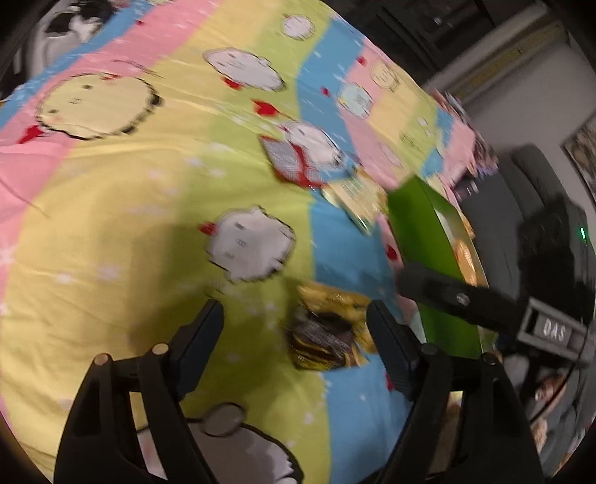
The camera depth at the surface at (339,275) is 0.216 m.
The surface at (246,142) is at a depth of 0.228 m.
Seen from the camera, the surface at (229,156) lies at a depth of 0.205 m.
A straight line from the surface at (330,322) to the surface at (339,275) would be 0.078 m long.
The distance from the camera to the surface at (433,215) is 0.258 m.
From the viewpoint of this photo, the surface at (259,308) is 0.156 m away.
